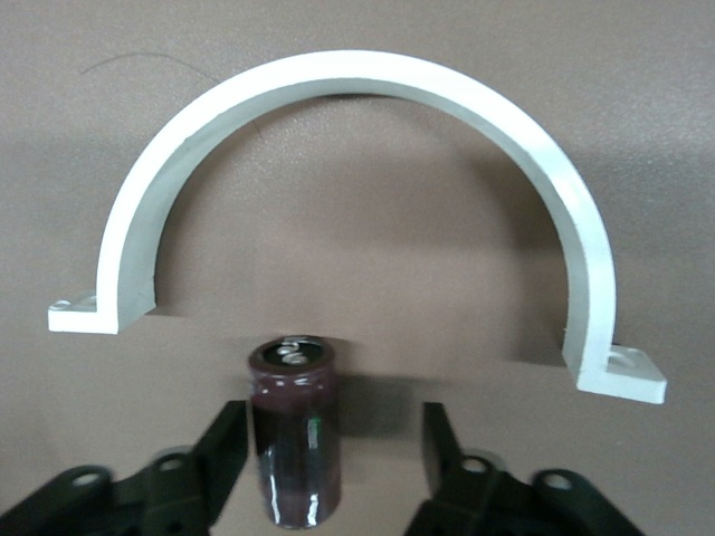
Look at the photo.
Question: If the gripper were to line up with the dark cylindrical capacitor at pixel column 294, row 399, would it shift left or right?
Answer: left

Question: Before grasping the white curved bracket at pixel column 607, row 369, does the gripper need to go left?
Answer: no

